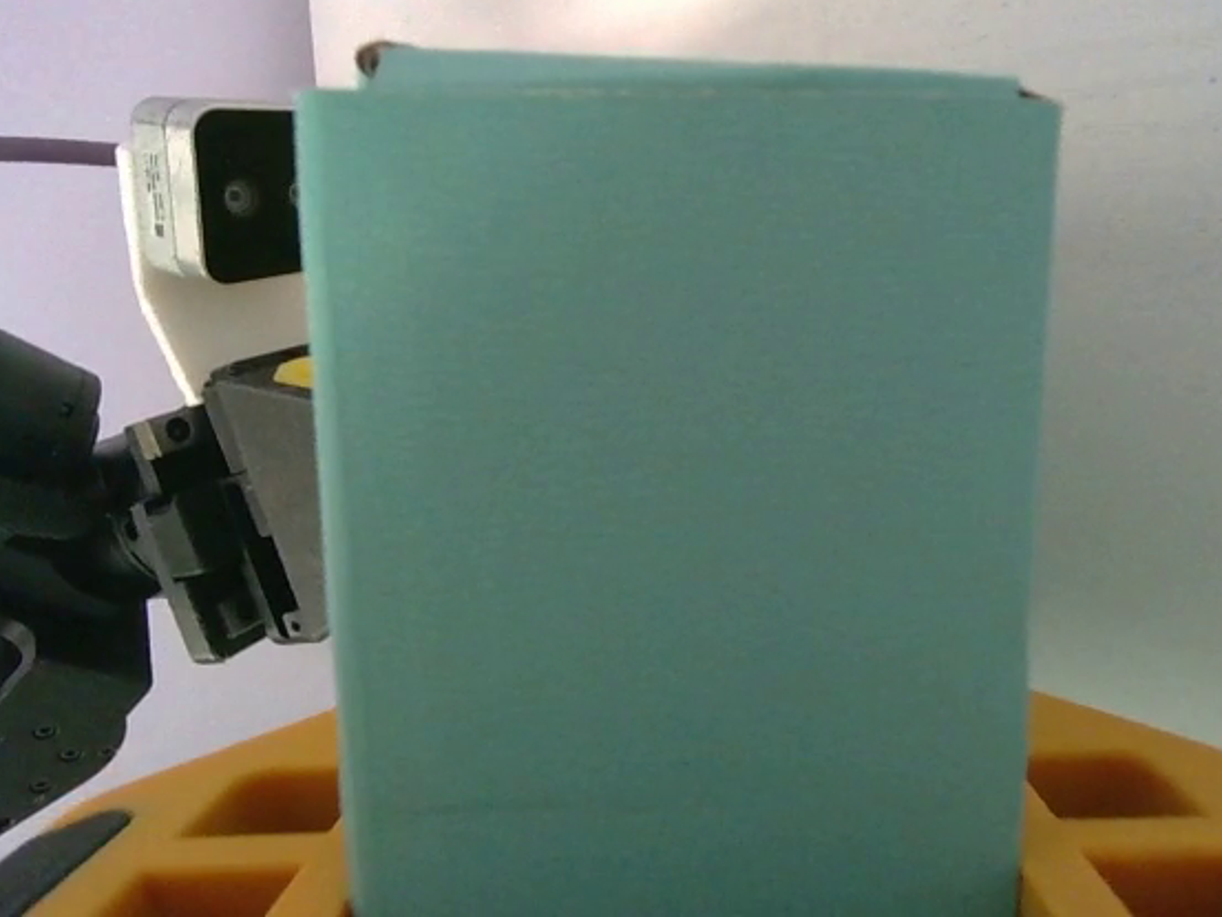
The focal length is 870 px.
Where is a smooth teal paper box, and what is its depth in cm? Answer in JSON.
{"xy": [677, 336], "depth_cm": 5.3}
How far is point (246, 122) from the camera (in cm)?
18.8
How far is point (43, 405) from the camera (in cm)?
21.6
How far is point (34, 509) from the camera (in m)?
0.214
